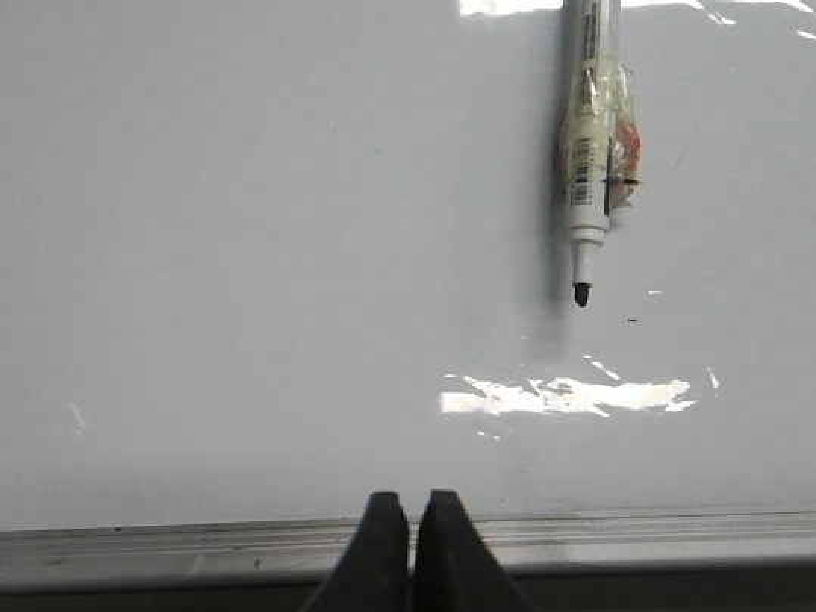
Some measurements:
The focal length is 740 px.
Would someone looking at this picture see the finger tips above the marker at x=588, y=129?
no

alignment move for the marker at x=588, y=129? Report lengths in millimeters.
right 62, up 47

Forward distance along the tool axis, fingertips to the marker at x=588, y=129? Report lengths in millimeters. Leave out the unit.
164

